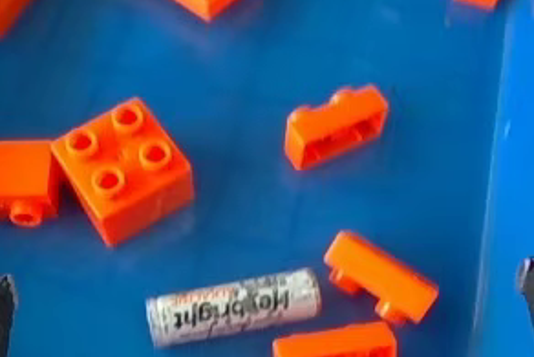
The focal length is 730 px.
how wide the battery is? I need it in millimeters. Roughly is fine.
13mm

Give the true size of the battery along its longest axis. I need it in millimeters. Roughly is fine.
45mm

